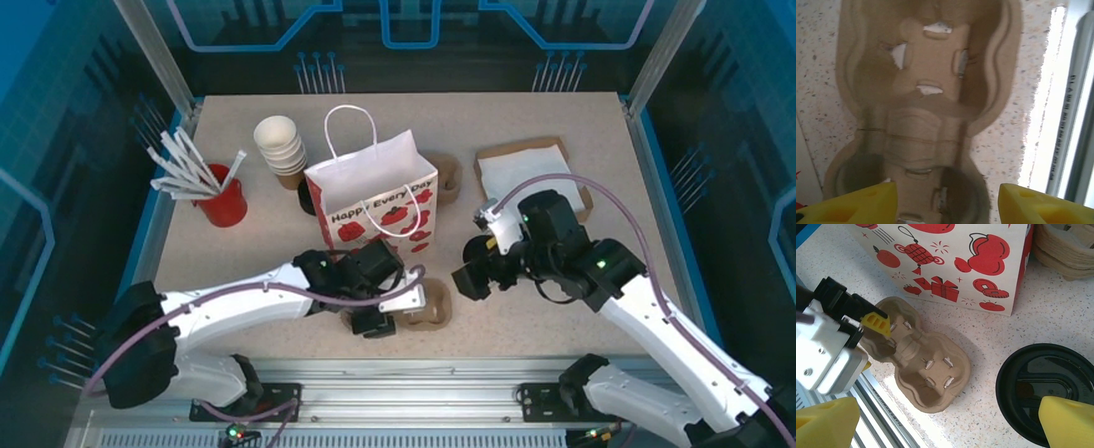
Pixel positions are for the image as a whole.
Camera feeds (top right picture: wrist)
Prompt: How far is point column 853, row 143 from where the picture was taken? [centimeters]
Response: approx. 12.6 cm

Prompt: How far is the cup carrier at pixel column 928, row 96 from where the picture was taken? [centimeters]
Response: approx. 15.1 cm

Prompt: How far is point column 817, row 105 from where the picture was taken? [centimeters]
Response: approx. 17.0 cm

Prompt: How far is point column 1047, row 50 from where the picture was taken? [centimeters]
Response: approx. 15.3 cm

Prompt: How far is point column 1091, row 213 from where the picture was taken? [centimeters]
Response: approx. 6.3 cm

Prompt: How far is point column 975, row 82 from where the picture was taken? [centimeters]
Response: approx. 13.4 cm

